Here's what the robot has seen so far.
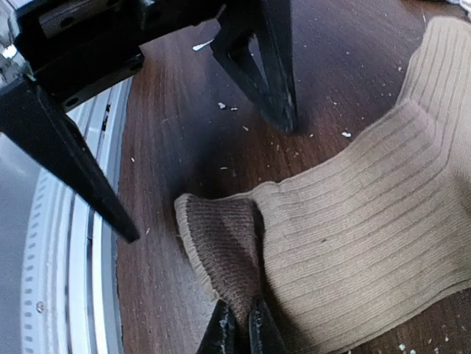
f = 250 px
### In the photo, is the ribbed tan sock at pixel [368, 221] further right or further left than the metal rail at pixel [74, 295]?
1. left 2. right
2

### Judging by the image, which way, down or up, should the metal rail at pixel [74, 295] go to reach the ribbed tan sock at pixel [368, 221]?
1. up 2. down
1

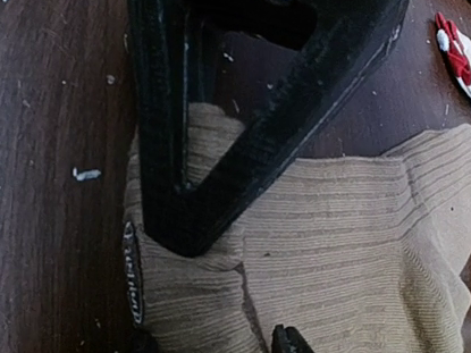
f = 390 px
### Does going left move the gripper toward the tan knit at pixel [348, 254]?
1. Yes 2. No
2

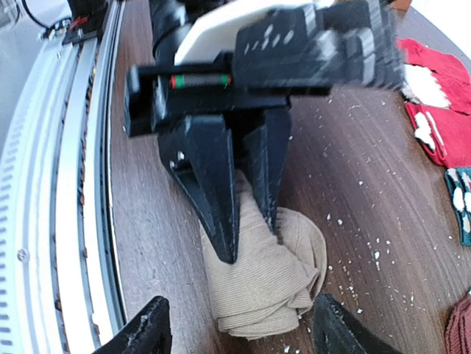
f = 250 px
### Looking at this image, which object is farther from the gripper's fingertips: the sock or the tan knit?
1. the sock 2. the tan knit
1

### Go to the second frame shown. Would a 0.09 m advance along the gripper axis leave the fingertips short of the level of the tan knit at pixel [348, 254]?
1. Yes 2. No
2

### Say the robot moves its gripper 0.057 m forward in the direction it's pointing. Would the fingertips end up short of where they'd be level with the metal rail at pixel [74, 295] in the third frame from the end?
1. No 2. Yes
1

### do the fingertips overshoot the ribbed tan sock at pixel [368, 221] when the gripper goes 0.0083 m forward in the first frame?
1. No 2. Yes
1

